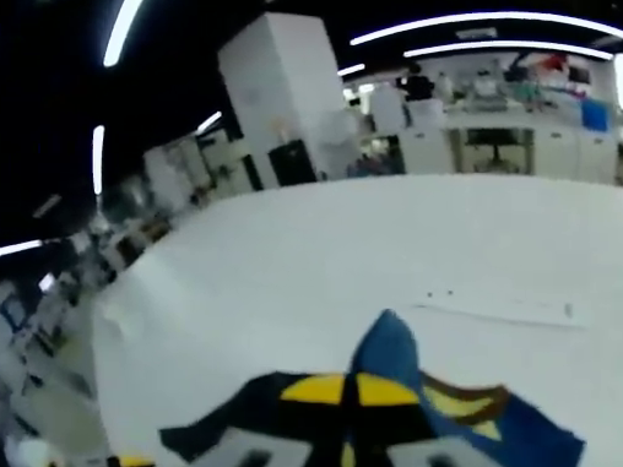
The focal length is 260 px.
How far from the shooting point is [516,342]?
23.3 cm

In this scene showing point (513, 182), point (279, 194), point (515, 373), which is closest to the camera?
point (515, 373)

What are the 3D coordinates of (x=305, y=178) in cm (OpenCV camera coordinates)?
(-6.5, -57.7, 266.0)

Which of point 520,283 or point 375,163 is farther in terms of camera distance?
point 375,163

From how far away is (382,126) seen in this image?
2.171 meters

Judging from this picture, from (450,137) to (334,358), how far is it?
7.678 feet

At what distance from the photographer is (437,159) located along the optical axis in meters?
1.976

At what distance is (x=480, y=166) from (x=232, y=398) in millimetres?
3136

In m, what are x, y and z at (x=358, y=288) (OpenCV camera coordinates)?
(0.085, 0.101, 0.455)

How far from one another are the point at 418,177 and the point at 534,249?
1.865ft

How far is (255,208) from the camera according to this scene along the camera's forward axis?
47.19 inches

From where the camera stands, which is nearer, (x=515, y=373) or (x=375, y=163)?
(x=515, y=373)

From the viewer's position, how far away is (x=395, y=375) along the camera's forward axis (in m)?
0.126

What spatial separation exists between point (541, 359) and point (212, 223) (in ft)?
4.432

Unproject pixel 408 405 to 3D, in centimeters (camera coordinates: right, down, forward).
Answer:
(3.4, 6.3, 7.4)

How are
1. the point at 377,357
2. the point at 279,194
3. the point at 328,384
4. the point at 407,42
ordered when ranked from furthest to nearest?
the point at 407,42 → the point at 279,194 → the point at 377,357 → the point at 328,384

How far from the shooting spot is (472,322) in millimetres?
294

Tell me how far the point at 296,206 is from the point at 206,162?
5569 millimetres

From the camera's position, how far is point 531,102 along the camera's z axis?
126.29 inches

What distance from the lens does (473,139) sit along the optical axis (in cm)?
246.0

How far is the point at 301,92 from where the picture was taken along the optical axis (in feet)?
8.055

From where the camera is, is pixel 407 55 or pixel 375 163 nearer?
pixel 375 163

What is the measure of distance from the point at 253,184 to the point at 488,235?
3.357 m
